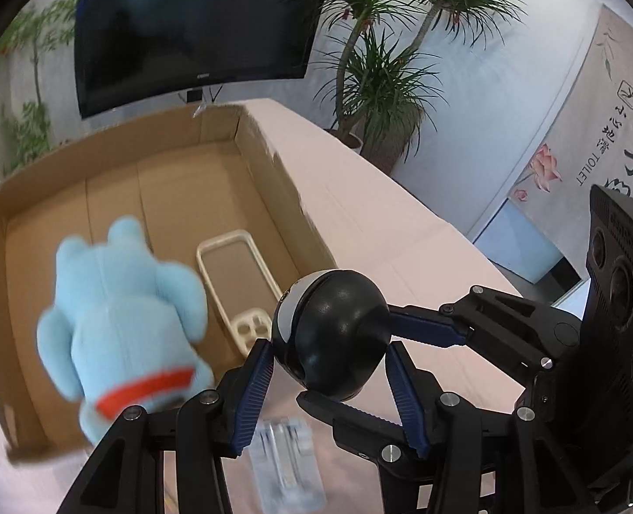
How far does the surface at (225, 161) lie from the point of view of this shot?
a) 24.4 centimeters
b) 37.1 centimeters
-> b) 37.1 centimeters
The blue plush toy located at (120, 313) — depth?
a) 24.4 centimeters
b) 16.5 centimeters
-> b) 16.5 centimeters
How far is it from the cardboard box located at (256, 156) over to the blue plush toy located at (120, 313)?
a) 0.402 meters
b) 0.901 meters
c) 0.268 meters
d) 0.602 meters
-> c) 0.268 meters
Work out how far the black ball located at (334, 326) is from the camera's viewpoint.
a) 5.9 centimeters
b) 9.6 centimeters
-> b) 9.6 centimeters
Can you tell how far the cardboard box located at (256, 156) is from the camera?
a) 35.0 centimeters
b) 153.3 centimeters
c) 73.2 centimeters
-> a) 35.0 centimeters
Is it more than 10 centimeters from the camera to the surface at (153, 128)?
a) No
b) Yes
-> b) Yes
